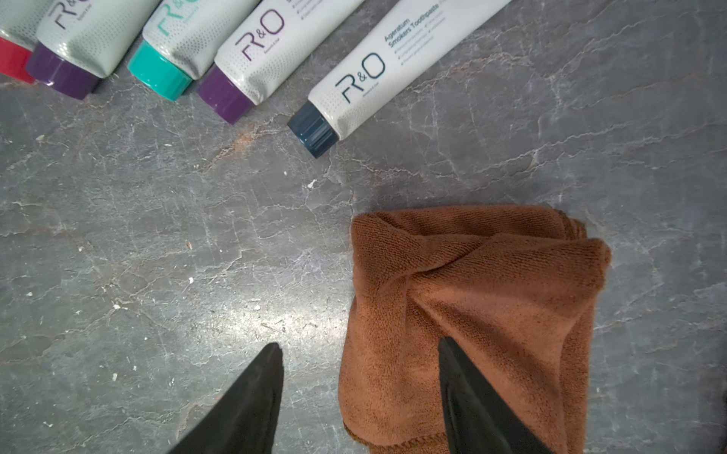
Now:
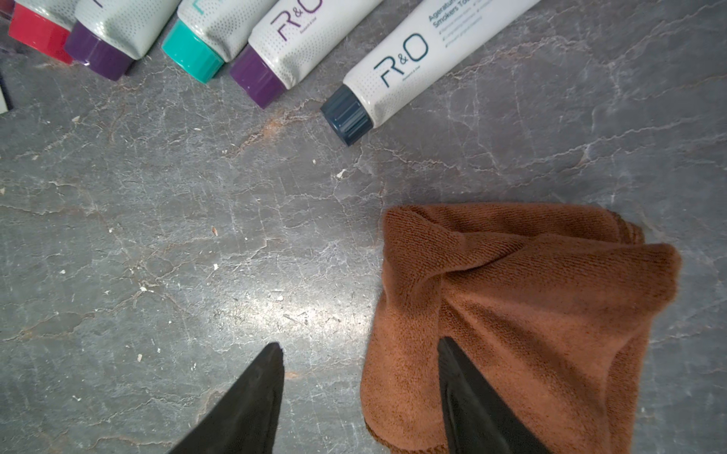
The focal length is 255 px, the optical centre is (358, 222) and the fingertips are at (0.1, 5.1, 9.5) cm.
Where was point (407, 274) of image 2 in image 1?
[373, 277]
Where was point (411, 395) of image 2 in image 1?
[383, 392]
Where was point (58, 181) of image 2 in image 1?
[23, 201]
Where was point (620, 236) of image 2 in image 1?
[565, 232]
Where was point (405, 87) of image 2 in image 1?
[366, 103]
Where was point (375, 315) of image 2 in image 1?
[349, 318]
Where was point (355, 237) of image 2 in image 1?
[328, 244]
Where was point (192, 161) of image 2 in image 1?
[163, 176]
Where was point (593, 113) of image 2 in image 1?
[539, 121]
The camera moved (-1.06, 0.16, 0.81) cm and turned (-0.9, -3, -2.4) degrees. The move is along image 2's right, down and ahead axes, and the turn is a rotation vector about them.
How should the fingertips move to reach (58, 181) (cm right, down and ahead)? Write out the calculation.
Same point in image 1: (23, 201)
Lens distortion: small
With the camera's turn undone = (23, 201) rotated by (0.9, 3, 2.4) degrees = (58, 186)
Shift in y = 186 - 181 = 5 px, too small to triangulate
Depth by eye ≈ 19.6 cm
Right of the camera ≈ -23.1 cm
Down from the camera ≈ -2.9 cm
Offset = (right, down, depth) - fingertips = (-23.1, -2.9, 19.6) - (0.1, 5.1, 9.5) = (-23.2, -8.0, 10.1) cm
Would the fingertips close on that exact spot? no
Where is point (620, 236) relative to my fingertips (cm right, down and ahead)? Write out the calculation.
Same point in image 1: (565, 232)
Lens distortion: small
With the camera's turn undone = (565, 232) rotated by (0.9, 3, 2.4) degrees = (587, 238)
Shift in x = 587 - 620 = -33 px
Pixels from centre = 587 - 358 = 229 px
Depth = (focal length × move right - pixels from centre × move ahead) / shift = (255 × (-1.06) - 229 × 0.81) / (-33) = (-270.3 - 185.49) / (-33) = -455.79 / (-33) = 13.8 cm
Right of the camera = (x - centre x) × depth / focal length = (620 - 358) × 13.8 / 255 = 14.2 cm
Down from the camera = (y - centre y) × depth / focal length = (236 - 222) × 13.8 / 255 = 0.8 cm
Offset = (right, down, depth) - fingertips = (14.2, 0.8, 13.8) - (0.1, 5.1, 9.5) = (14.1, -4.3, 4.3) cm
Would the fingertips close on that exact spot? no
